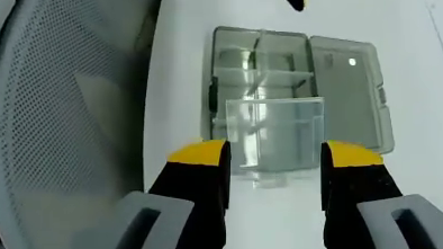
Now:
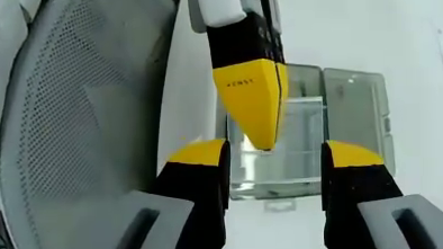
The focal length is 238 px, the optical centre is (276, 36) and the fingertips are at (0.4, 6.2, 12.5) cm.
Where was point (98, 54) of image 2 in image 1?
[85, 32]
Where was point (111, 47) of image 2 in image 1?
[98, 28]
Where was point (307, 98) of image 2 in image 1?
[296, 72]
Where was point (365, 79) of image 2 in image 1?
[356, 49]
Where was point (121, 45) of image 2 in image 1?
[108, 23]
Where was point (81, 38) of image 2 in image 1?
[69, 13]
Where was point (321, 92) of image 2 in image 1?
[309, 63]
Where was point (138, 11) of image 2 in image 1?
out of view
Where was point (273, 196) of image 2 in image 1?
[266, 170]
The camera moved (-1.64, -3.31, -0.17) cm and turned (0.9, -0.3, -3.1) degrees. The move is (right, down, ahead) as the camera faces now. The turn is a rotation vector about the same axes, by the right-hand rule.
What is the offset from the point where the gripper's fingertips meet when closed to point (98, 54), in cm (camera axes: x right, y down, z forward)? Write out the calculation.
In image 1: (85, 32)
Lens distortion: too large to triangulate
Depth by eye ≈ 19.8 cm
Right of the camera ≈ -18.7 cm
Down from the camera ≈ 1.9 cm
From the fingertips = (right, down, depth) - fingertips = (-18.7, 1.9, 19.8) - (0.4, 6.2, 12.5) = (-19.1, -4.3, 7.3) cm
Between the fingers? no
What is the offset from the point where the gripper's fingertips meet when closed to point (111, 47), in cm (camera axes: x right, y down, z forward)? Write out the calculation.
In image 1: (98, 28)
Lens distortion: too large to triangulate
Depth by eye ≈ 21.6 cm
Right of the camera ≈ -18.1 cm
Down from the camera ≈ 1.2 cm
From the fingertips = (right, down, depth) - fingertips = (-18.1, 1.2, 21.6) - (0.4, 6.2, 12.5) = (-18.5, -5.0, 9.1) cm
Between the fingers? no
